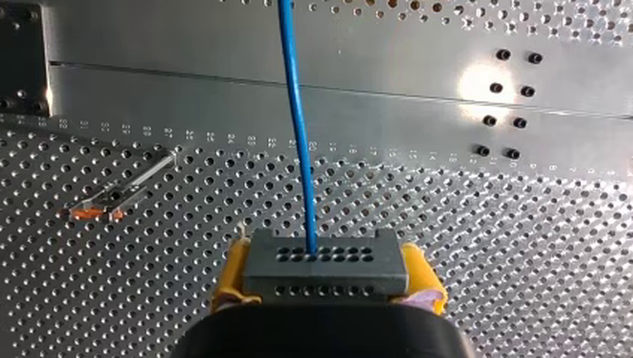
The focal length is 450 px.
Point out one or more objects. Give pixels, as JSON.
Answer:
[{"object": "dark grey connector", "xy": [326, 263]}, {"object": "thin blue cable", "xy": [299, 134]}]

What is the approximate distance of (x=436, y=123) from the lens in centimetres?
43.5

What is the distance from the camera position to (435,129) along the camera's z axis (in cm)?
43.6

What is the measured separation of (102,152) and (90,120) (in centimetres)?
3.3

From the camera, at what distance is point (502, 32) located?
41.0cm

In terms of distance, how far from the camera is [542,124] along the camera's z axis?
0.436 meters

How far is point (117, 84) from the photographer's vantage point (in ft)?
1.383

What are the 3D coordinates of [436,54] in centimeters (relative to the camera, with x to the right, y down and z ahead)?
(10.9, -12.7, 41.5)

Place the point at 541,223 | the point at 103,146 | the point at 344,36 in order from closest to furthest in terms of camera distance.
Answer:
the point at 344,36 → the point at 103,146 → the point at 541,223

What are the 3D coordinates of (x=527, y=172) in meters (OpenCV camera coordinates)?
(0.209, -0.019, 0.450)

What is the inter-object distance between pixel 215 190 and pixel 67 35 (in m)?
0.192

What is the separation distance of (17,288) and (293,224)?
1.010ft

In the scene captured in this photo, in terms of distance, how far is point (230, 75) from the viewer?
420mm

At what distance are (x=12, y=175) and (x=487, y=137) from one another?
46.9 centimetres

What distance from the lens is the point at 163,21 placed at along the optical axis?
405 mm

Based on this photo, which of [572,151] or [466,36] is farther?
[572,151]

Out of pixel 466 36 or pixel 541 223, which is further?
pixel 541 223

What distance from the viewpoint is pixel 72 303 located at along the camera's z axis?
49.0 cm
